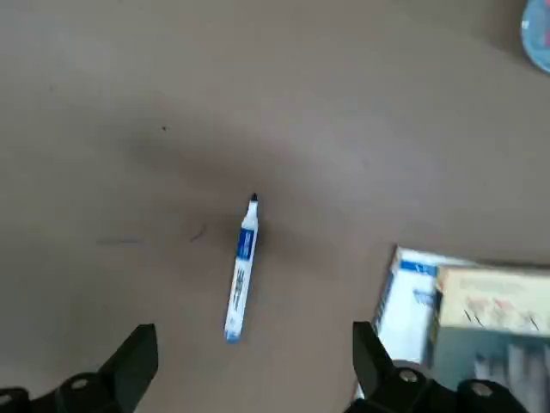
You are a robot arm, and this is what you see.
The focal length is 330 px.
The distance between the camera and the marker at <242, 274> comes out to 295 millimetres.
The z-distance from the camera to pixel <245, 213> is 298 millimetres.
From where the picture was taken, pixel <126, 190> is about 298 millimetres away.
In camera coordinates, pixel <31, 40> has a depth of 283 millimetres.
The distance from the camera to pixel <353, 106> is 283 millimetres.
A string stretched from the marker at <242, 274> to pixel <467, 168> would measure 217 millimetres.
